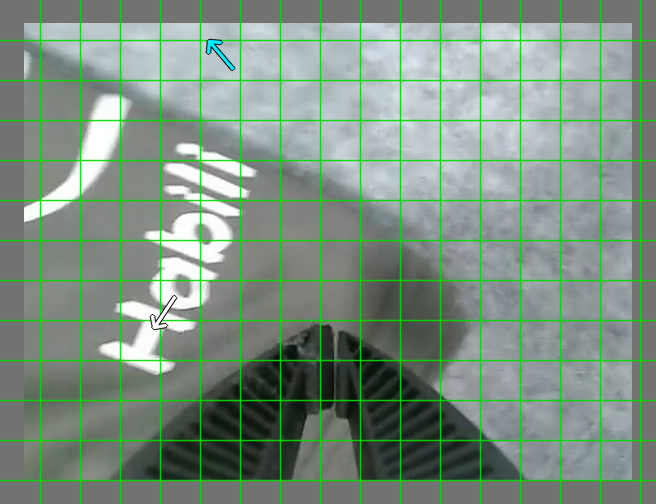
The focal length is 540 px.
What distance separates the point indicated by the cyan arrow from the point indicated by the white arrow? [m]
0.079
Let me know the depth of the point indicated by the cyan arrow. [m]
0.149
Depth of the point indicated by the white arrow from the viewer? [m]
0.156
